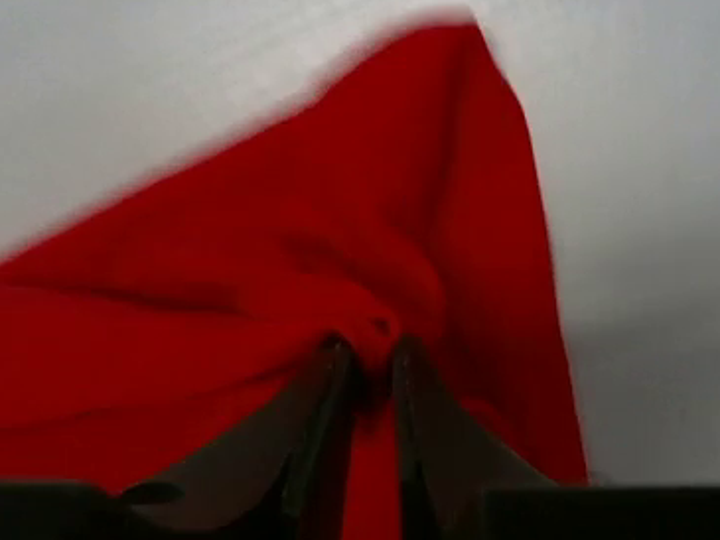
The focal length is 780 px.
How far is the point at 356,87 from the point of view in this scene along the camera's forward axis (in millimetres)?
168

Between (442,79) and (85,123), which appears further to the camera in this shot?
(85,123)

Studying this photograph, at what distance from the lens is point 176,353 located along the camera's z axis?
176mm

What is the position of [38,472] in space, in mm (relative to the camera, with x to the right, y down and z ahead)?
(-78, 49, 192)

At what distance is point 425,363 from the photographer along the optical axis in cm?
12.6

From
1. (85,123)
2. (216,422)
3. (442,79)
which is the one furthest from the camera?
(85,123)

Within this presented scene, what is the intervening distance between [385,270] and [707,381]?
0.270 feet

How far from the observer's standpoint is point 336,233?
0.546 ft

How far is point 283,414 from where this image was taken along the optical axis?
102 millimetres

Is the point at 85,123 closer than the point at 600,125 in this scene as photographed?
No

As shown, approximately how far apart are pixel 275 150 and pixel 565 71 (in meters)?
0.069

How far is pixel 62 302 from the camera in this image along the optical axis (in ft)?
0.587

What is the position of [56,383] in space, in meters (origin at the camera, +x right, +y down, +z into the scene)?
(-0.070, 0.026, 0.183)

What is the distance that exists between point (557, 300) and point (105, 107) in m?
0.125

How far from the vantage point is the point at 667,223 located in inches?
6.91

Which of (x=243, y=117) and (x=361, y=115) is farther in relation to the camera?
(x=243, y=117)

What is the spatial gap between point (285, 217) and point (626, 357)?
87 millimetres

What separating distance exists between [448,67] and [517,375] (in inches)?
2.75

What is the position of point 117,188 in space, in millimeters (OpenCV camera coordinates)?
(-64, -22, 207)

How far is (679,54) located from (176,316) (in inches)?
5.02

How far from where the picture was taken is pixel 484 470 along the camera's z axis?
8.3 centimetres

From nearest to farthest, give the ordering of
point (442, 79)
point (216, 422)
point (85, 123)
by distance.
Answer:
1. point (442, 79)
2. point (216, 422)
3. point (85, 123)

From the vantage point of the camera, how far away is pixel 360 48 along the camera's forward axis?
18.7cm
